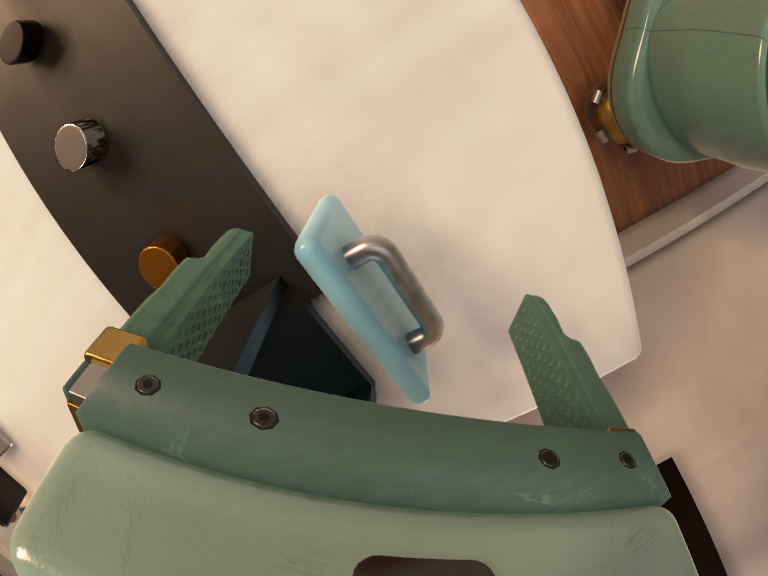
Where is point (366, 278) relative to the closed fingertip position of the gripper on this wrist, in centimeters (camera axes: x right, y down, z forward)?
(-0.9, -0.2, 0.2)

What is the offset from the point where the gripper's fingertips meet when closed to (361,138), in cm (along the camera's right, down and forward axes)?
(-1.3, -7.4, 3.4)

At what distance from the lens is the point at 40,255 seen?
220 millimetres

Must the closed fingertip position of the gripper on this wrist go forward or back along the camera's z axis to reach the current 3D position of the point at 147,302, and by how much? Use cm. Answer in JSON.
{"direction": "back", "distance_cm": 6.2}

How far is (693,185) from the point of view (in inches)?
35.23

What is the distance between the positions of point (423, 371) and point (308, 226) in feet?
0.26

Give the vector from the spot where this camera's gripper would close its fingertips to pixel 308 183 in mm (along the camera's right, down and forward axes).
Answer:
(-42, -54, 46)

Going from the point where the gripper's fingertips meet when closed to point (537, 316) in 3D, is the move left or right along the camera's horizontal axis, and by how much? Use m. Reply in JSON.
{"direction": "right", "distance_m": 0.056}

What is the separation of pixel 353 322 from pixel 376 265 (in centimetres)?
4.5

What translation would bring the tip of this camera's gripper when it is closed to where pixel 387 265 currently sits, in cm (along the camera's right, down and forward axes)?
(-0.1, -0.7, -0.9)

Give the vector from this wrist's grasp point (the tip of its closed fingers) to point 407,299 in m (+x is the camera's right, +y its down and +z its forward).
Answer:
(0.007, 0.006, -0.001)

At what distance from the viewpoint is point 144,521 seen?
0.04 m

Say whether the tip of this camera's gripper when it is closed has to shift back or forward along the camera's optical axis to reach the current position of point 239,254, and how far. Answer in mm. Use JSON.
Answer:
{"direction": "back", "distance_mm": 23}

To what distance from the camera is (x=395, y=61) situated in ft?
0.55

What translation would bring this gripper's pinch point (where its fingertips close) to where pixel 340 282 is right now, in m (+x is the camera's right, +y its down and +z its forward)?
(-0.017, 0.000, -0.021)

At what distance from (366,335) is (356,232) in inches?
2.08

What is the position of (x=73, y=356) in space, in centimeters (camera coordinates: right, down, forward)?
(-28.1, 6.2, 27.0)

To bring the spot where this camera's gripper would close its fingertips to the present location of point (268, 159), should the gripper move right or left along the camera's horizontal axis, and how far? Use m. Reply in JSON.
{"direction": "left", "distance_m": 0.063}

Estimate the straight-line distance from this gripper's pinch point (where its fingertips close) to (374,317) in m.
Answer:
0.02

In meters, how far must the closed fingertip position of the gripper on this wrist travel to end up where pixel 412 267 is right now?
0.07
